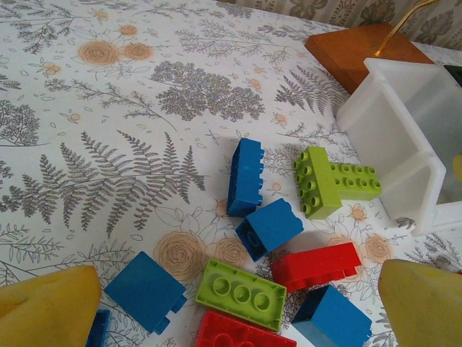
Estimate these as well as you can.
Seen from the camera, would moving leftward make the gripper's sideways miss of the red brick at (315, 265) worse?
=> Yes.
In the camera image, is it false that the upside-down green brick at (240, 293) isn't on the red brick at (315, 265)'s right?
=> No.
